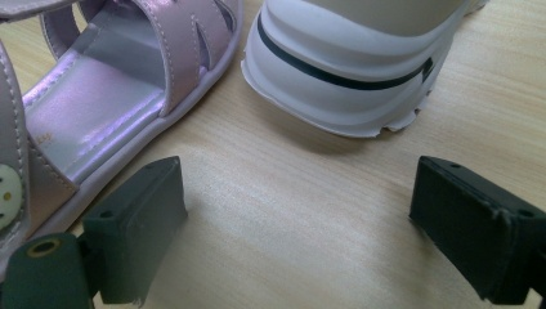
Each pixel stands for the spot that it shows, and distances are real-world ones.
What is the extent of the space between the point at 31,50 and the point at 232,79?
10.6 cm

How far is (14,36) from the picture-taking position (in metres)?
0.146

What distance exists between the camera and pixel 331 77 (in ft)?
0.300

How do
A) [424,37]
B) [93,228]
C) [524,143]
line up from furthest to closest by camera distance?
[524,143] > [424,37] > [93,228]

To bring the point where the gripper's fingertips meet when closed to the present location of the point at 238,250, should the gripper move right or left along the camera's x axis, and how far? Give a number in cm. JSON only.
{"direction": "left", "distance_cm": 2.0}

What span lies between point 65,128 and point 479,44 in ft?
0.630

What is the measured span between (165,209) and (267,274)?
3.9 centimetres

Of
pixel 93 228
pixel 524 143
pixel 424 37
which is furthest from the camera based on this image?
pixel 524 143

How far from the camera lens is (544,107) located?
0.398 feet

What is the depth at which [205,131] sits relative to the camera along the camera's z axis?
117 mm

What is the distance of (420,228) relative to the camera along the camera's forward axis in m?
0.097

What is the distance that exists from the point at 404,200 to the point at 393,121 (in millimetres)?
30

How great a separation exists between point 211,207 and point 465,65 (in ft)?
0.442

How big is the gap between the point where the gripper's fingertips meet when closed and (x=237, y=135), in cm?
2.7

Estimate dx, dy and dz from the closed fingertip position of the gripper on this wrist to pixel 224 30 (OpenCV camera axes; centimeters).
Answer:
(-2.9, -5.8, 0.4)

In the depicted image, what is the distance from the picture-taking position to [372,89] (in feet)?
0.302

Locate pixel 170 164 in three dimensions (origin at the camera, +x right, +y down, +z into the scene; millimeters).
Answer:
(-30, 3, 84)

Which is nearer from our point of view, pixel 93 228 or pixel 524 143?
pixel 93 228

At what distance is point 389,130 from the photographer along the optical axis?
0.116 m

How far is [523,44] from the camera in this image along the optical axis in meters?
0.140

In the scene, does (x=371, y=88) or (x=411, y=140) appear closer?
(x=371, y=88)

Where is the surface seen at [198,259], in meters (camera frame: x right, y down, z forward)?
(-0.025, 0.035, 0.093)

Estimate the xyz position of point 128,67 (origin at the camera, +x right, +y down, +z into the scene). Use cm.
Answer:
(-6.2, -3.7, 11.9)

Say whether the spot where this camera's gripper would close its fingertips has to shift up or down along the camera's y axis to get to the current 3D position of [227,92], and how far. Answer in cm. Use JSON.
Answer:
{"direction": "up", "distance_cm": 3.5}

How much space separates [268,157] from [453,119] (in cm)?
8.1

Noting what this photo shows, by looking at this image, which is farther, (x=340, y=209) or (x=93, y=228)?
(x=340, y=209)

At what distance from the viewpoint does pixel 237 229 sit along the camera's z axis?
98 mm
